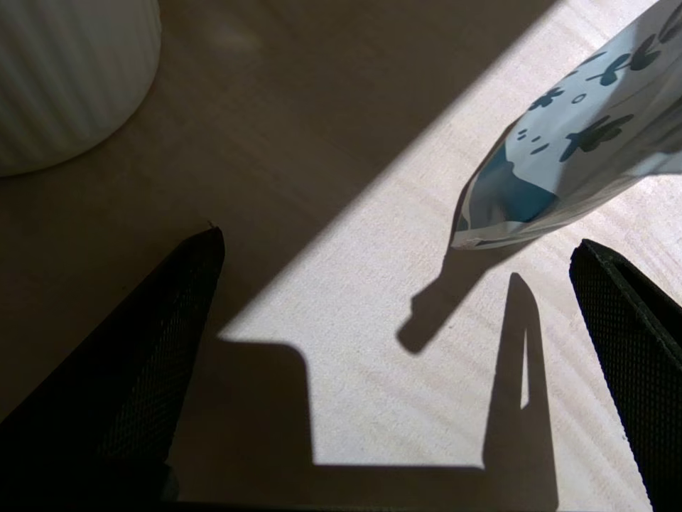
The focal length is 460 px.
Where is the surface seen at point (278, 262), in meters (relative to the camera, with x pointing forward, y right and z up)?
(0.134, -0.018, -0.002)

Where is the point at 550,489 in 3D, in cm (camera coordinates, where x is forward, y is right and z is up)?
(12.9, 6.0, -6.7)

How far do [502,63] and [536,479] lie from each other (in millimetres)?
143

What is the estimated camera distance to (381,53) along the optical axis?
16.3cm

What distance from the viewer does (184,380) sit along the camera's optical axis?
9.5 cm

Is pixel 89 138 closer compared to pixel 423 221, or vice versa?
pixel 89 138

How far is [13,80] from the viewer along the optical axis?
94 millimetres

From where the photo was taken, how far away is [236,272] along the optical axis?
131 mm

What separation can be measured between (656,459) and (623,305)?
29 millimetres

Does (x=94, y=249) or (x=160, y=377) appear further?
(x=94, y=249)

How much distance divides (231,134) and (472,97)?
0.278ft

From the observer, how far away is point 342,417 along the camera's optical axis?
0.123 m

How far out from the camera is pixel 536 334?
142 millimetres

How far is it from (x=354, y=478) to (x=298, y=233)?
0.069 meters

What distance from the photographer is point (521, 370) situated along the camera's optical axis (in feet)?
0.450

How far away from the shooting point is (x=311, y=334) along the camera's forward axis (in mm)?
128

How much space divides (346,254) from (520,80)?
9.9 centimetres

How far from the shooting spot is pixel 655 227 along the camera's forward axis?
16.6 cm

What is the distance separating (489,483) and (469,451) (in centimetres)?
1.1

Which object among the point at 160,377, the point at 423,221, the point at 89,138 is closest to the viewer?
the point at 160,377

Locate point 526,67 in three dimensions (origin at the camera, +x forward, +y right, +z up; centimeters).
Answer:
(17.4, 7.1, 7.2)

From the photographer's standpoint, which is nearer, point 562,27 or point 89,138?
point 89,138

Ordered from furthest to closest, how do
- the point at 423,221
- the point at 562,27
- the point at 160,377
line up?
the point at 562,27 → the point at 423,221 → the point at 160,377
